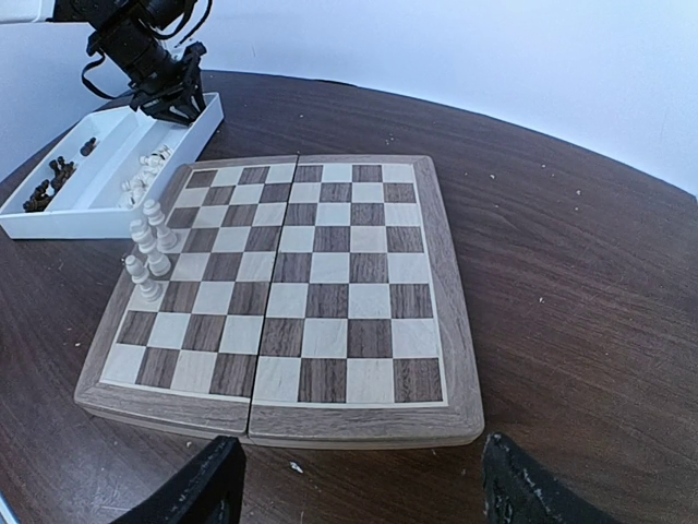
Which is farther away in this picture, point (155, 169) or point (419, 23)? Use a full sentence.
Ranking point (155, 169) and point (419, 23) by depth, the farther comes out as point (419, 23).
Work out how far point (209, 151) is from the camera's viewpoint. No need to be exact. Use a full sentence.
From the lens, point (209, 151) is about 18 inches away.
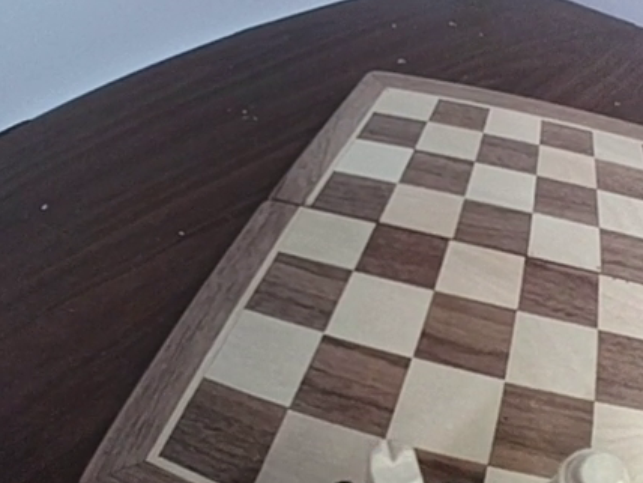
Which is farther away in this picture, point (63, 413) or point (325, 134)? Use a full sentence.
Ranking point (63, 413) and point (325, 134) by depth, the farther comes out as point (325, 134).
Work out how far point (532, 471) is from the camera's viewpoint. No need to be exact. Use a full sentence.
From the lens, point (532, 471) is about 5 inches away.
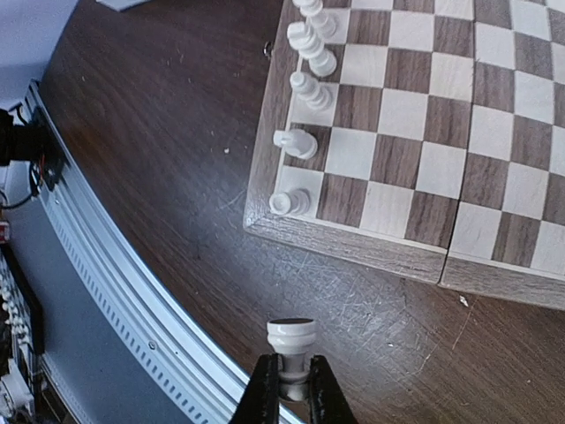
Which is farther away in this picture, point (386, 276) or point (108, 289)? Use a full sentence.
Ranking point (386, 276) and point (108, 289) by depth, the farther comes out as point (108, 289).
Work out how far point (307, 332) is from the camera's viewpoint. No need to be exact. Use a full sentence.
From the lens, point (307, 332) is about 4 inches away.
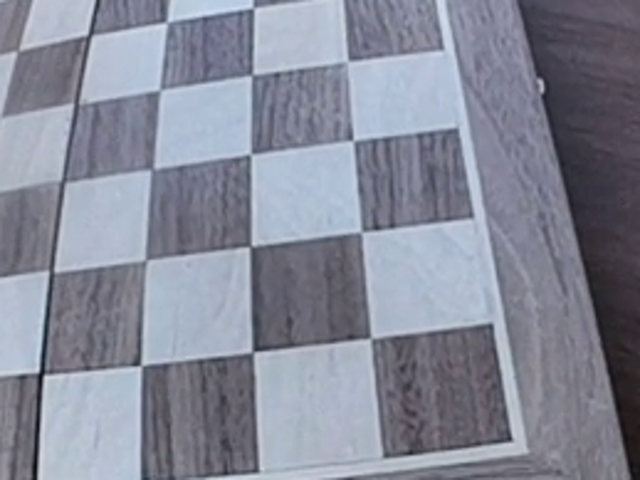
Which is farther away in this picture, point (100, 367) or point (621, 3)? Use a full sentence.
Ranking point (100, 367) and point (621, 3) by depth, the farther comes out as point (621, 3).
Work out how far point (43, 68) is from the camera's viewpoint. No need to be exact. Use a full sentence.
From the lens, point (43, 68) is about 11 inches away.
